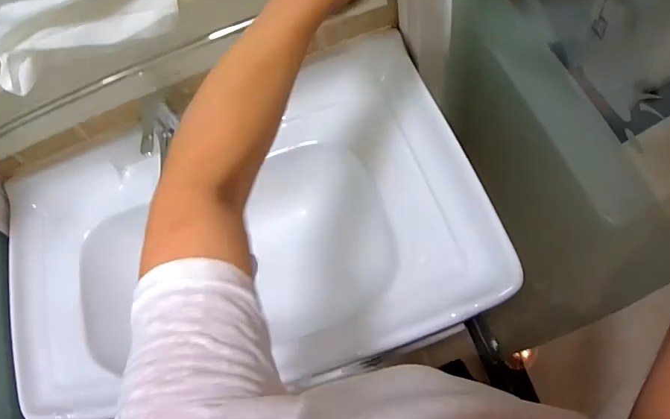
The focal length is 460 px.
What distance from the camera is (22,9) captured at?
1.247ft

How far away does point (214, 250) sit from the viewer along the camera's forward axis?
300 millimetres

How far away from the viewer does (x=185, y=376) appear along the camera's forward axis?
22.2cm

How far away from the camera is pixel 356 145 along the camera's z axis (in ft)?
2.448

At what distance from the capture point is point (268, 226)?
81.5cm

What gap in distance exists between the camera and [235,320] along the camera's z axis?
26.8 centimetres

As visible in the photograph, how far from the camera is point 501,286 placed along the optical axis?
59.0 cm

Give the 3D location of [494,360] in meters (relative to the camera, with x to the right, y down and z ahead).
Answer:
(0.481, 0.479, 1.288)

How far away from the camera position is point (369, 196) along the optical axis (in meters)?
0.719

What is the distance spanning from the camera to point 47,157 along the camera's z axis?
2.299 ft
